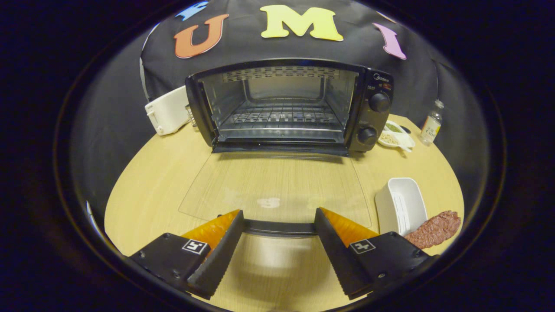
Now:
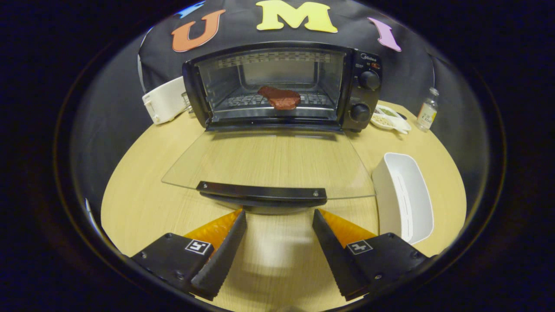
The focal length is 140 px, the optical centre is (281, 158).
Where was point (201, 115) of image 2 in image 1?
[207, 134]
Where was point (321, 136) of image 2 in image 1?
[327, 159]
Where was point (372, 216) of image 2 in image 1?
hidden
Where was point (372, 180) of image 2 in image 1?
[374, 203]
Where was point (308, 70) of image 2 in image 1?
[315, 84]
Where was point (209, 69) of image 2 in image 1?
[213, 85]
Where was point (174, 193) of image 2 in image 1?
[183, 214]
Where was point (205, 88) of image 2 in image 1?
[210, 106]
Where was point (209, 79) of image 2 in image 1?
[214, 95]
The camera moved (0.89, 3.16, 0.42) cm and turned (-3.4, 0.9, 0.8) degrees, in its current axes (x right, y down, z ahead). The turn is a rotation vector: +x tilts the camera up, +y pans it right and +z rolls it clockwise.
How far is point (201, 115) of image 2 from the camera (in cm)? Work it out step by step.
In image 1: (207, 134)
Lens distortion: too large to triangulate
Depth ≈ 23.2 cm
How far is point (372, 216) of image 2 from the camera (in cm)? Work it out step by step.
In image 1: hidden, so can't triangulate
Depth ≈ 13.7 cm
